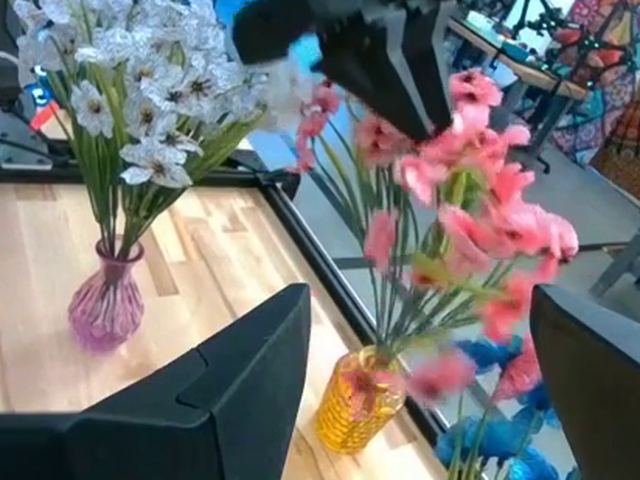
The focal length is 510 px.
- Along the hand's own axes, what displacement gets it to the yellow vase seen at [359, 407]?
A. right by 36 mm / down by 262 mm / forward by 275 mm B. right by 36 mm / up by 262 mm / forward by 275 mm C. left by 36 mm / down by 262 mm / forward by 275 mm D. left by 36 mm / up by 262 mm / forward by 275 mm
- C.
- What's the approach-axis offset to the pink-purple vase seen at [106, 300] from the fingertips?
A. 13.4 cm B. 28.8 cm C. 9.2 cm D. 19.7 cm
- B.
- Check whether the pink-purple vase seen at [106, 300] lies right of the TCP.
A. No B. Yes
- A.
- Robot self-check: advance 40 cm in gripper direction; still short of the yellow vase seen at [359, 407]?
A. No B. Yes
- A.
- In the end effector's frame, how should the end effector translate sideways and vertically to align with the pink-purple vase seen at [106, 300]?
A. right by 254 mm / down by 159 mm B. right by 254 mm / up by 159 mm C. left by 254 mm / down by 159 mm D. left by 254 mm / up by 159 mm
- C.
